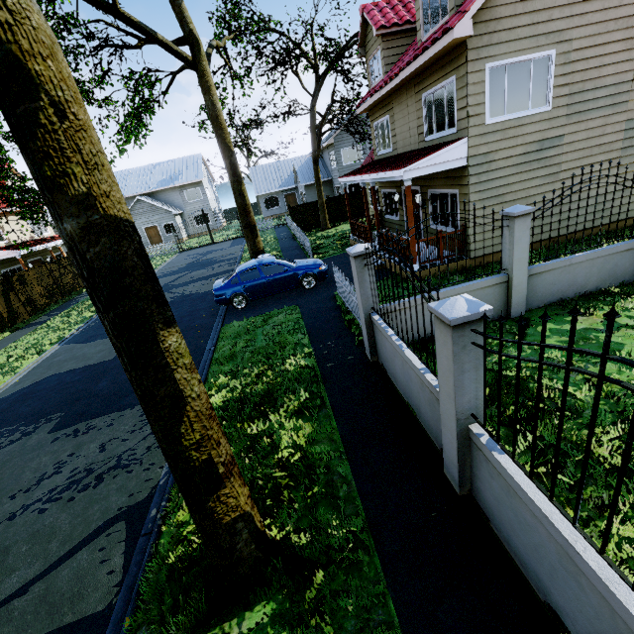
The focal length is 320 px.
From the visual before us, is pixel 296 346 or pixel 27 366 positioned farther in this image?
pixel 27 366

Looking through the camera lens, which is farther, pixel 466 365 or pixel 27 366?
pixel 27 366

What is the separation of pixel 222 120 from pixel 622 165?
53.2ft

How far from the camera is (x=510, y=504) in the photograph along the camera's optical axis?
2.98 meters

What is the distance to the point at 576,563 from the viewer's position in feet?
7.43

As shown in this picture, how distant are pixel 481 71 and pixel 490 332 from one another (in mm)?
7002

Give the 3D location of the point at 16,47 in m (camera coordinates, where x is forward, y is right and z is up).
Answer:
(1.82, -1.73, 1.55)

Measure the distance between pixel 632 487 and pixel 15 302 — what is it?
2417 cm

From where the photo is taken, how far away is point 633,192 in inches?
407

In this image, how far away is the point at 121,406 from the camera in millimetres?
7621

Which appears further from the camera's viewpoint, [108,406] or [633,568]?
[108,406]

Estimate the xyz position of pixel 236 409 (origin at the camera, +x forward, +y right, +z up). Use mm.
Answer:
(6391, -1628, -1867)

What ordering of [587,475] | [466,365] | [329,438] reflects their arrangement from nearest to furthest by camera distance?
[466,365] < [587,475] < [329,438]

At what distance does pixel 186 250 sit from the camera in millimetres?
32062

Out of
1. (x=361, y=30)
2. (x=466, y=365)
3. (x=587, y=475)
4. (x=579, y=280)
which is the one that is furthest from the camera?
(x=361, y=30)

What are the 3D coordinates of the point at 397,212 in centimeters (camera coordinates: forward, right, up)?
(1518, 387, 500)

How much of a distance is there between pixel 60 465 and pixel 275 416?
14.2 feet

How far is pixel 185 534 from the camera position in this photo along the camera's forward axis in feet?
14.1

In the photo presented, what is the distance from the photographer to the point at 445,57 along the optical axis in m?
8.98

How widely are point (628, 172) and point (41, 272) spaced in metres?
28.5

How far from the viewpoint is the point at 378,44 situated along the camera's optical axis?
41.2ft

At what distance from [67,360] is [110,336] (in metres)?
11.4

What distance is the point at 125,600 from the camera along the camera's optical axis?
373cm
